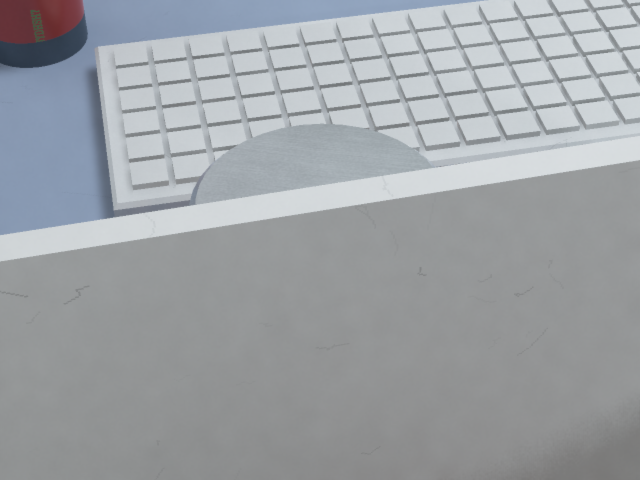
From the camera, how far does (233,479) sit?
29.7cm

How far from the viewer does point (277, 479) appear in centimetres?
30.1

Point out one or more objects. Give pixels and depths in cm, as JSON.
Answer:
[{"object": "keyboard", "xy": [373, 81], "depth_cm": 63.8}]

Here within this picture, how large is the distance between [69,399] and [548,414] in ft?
0.366

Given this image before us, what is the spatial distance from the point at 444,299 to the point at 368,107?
0.354m

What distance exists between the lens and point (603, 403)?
0.309 metres

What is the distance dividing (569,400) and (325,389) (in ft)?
0.200

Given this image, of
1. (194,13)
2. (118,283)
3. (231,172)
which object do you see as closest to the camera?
(118,283)

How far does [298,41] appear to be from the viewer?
2.172 ft

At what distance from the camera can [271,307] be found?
0.868 feet

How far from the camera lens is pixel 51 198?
599 mm

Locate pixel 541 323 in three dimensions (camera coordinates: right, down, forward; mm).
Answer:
(48, 18, 286)

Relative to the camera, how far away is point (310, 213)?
0.250m

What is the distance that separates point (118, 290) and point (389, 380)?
6.7 centimetres

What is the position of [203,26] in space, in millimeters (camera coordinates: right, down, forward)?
(-62, -114, 705)

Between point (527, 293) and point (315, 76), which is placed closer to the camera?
point (527, 293)

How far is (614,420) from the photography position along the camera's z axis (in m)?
0.315

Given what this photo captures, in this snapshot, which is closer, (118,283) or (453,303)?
(118,283)
